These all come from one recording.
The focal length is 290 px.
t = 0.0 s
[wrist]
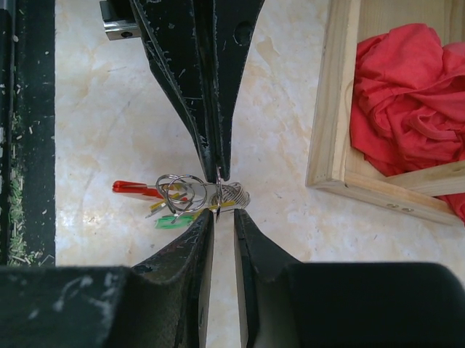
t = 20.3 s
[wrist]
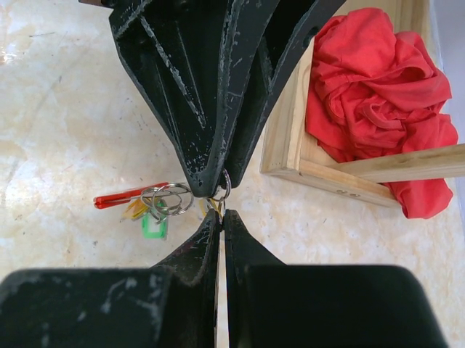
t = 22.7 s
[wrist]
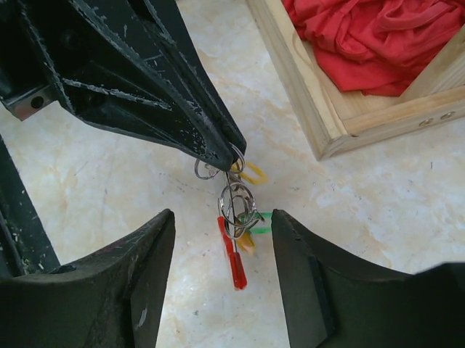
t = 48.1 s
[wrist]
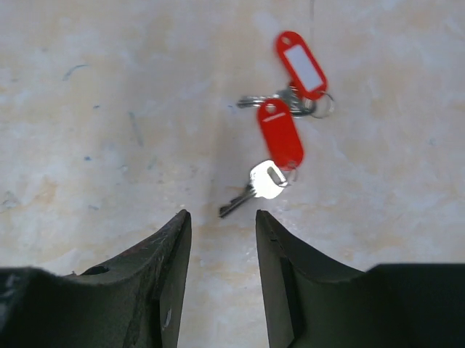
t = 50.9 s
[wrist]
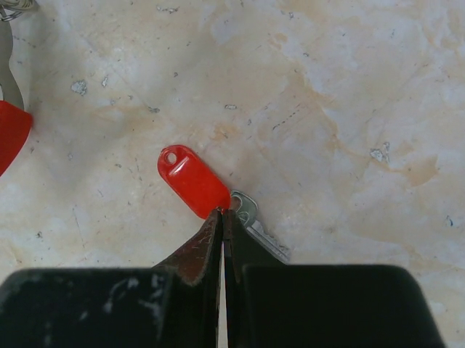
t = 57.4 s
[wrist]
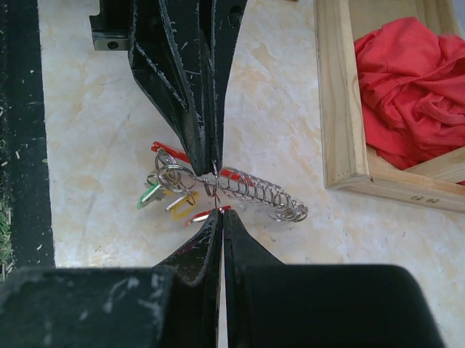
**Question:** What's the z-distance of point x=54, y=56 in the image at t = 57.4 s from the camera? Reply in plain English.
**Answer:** Roughly 0.27 metres.

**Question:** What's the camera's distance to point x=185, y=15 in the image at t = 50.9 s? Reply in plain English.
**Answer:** Close to 0.15 metres.

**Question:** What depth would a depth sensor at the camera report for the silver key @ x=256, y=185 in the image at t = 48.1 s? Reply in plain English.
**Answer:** The camera is 0.20 metres from the silver key @ x=256, y=185 in the image at t = 48.1 s.

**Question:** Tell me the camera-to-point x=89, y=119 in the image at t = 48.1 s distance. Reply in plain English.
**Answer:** About 0.19 metres.

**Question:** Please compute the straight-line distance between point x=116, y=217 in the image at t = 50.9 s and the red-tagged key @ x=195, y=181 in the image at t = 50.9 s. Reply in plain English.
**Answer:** approx 0.05 metres

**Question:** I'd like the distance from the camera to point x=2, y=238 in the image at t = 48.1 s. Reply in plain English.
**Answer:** It's about 0.20 metres away.

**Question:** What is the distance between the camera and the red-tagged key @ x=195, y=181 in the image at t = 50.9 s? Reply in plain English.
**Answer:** Looks like 0.16 metres.

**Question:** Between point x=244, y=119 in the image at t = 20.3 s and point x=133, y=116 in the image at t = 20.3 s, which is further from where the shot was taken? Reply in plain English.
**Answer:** It would be point x=133, y=116 in the image at t = 20.3 s.

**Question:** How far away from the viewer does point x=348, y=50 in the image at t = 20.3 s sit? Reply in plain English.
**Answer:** Roughly 0.32 metres.

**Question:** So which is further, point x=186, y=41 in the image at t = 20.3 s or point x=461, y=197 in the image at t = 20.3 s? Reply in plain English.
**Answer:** Point x=461, y=197 in the image at t = 20.3 s is farther.

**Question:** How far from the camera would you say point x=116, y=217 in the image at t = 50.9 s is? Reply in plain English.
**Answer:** 0.17 metres.

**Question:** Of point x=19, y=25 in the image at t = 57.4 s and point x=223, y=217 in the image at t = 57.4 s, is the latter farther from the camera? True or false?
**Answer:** false

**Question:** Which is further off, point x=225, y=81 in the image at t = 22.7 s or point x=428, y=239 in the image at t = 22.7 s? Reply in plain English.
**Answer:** Point x=225, y=81 in the image at t = 22.7 s, by depth.

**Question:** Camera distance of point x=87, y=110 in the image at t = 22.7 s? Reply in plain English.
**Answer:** It's roughly 0.14 metres from the lens.

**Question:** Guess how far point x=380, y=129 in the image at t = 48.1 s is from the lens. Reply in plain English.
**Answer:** Around 0.19 metres.

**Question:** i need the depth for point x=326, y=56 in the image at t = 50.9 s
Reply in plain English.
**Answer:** The depth is 0.15 metres.

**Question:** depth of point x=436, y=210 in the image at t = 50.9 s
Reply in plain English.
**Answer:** Estimated at 0.16 metres.

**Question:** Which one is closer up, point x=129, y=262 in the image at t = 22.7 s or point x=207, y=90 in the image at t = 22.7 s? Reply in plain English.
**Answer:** Looks like point x=129, y=262 in the image at t = 22.7 s.

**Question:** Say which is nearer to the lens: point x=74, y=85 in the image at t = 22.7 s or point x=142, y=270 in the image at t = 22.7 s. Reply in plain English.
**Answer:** Looks like point x=142, y=270 in the image at t = 22.7 s.

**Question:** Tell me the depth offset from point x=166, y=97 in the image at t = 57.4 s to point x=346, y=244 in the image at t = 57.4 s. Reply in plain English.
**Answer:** By about 0.14 metres.

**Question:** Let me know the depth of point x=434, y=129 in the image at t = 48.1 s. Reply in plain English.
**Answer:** It's about 0.19 metres away.

